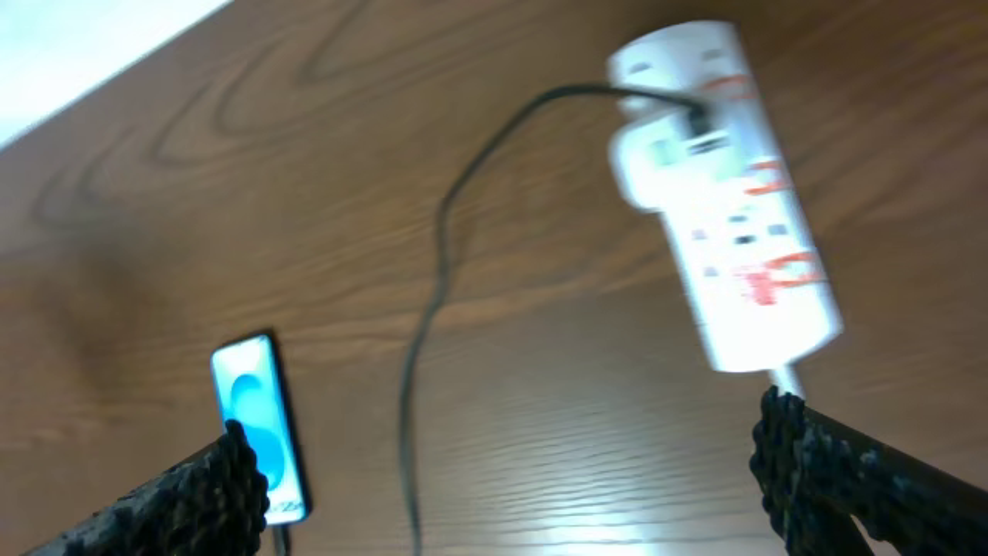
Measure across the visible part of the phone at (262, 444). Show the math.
Physical size ≈ 15.8 cm
Opposite edges: (240, 340), (279, 522)
Apparent size = sqrt((279 - 240)^2 + (522 - 340)^2) = 186 px
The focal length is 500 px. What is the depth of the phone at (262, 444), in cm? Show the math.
Distance = focal length * physical size / apparent size = 500 * 15.8 / 186 = 42.5 cm
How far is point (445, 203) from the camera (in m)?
0.377
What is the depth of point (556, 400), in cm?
34.3
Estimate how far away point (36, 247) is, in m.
0.562
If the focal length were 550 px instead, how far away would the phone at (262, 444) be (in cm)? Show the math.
Distance = focal length * physical size / apparent size = 550 * 15.8 / 186 = 46.7 cm
